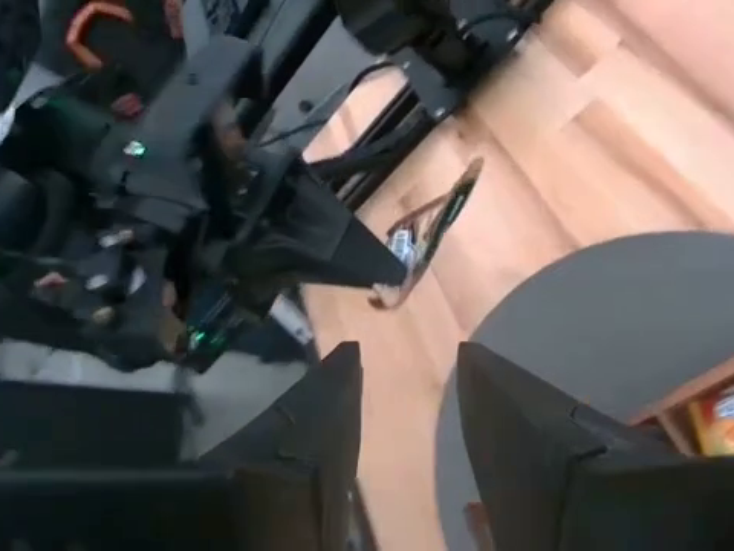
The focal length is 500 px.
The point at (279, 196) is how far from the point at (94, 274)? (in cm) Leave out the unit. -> 8.4
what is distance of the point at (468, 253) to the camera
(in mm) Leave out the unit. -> 514
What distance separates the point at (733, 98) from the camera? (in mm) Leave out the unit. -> 376
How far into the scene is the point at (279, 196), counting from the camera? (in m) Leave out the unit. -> 0.224
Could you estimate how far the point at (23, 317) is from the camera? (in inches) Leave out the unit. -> 8.3
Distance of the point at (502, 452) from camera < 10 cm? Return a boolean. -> true
